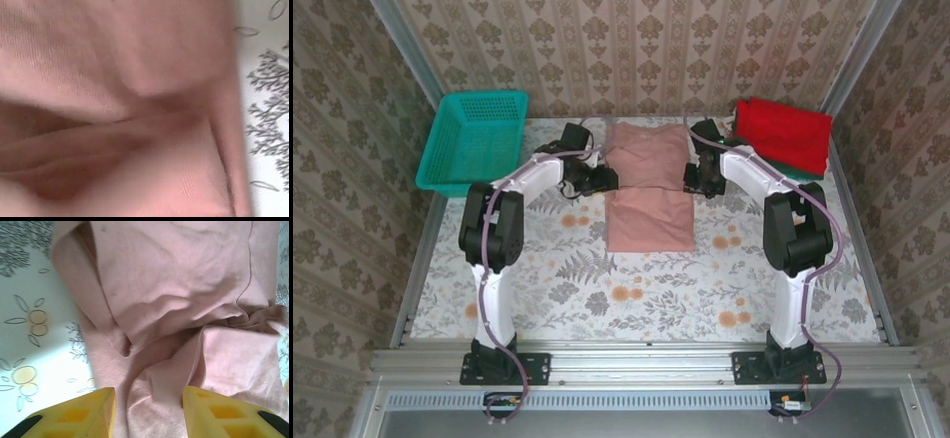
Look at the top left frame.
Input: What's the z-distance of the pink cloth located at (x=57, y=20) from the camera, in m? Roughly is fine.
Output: 0.15 meters.
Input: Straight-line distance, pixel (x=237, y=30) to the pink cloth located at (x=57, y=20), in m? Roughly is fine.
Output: 0.06 meters.
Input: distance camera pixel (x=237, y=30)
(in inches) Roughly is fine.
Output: 5 inches.
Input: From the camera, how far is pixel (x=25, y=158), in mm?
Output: 157 millimeters.
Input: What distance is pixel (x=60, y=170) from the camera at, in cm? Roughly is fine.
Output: 15 centimeters.
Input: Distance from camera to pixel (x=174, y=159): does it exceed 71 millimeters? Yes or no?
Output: Yes.
